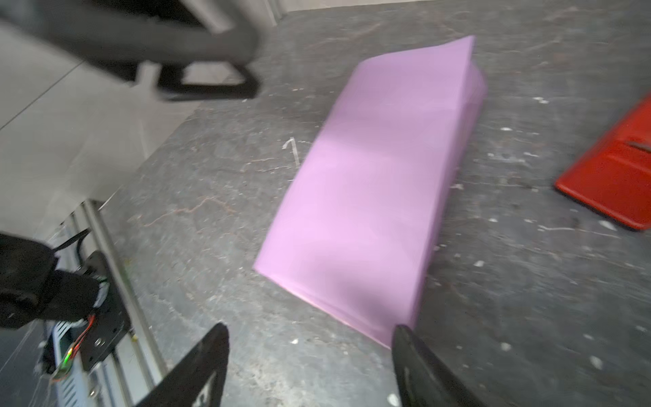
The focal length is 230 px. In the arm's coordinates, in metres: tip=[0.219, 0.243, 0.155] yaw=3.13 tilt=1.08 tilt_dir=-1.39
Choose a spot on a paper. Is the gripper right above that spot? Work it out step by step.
Paper: at (380, 190)
Going straight down, the gripper lands at: (363, 350)
Offset right in the image ≈ 0.040 m
Offset up in the image ≈ 0.101 m
Image right, in the arm's axes = (cos(yaw), sin(yaw)) = (cos(3.13), sin(3.13)) = (-1.000, 0.012)
Image up, in the arm's axes = (-sin(yaw), cos(yaw)) = (-0.012, -1.000)
Move = offset right × image right + offset up × image up = 0.040 × (-1.000, 0.012) + 0.101 × (-0.012, -1.000) = (-0.041, -0.101) m
Target = tip + move = (0.219, 0.243) + (-0.041, -0.101) = (0.178, 0.142) m
Length of the move = √((-0.041)² + (-0.101)²) = 0.109 m
Lined up (within 0.02 m)? 0.109 ≥ 0.02, so no
